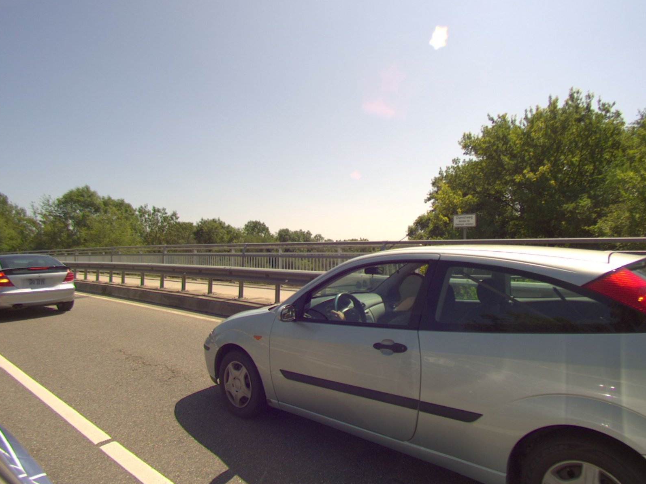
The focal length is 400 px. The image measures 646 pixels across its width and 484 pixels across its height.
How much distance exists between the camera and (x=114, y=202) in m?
50.3

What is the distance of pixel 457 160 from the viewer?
24.2m

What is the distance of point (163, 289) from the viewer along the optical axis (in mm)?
12074

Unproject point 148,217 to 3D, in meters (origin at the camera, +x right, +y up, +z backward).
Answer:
(-23.97, 3.29, -55.86)

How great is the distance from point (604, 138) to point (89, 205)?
49217 millimetres

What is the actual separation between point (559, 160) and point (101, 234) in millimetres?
42070

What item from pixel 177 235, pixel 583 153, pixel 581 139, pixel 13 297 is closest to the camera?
pixel 13 297

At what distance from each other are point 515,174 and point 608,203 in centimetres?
421

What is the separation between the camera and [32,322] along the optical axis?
8323mm

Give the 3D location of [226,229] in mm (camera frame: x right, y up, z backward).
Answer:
(-16880, 2185, -71079)

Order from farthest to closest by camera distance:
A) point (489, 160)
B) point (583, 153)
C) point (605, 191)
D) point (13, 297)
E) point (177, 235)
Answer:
point (177, 235), point (489, 160), point (583, 153), point (605, 191), point (13, 297)

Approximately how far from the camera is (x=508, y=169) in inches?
898

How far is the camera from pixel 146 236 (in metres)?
57.1

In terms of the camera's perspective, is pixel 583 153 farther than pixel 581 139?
Yes

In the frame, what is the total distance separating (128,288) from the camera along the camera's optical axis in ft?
41.3

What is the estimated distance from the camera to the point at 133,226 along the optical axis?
1942 inches

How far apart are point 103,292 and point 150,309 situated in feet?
15.5

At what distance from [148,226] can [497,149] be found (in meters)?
48.1

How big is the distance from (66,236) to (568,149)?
52750 mm

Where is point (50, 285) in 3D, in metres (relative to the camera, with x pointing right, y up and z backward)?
(-5.50, -0.86, -8.21)

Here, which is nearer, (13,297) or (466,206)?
(13,297)

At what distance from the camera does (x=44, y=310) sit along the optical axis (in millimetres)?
8288

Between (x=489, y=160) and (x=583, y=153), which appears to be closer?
(x=583, y=153)
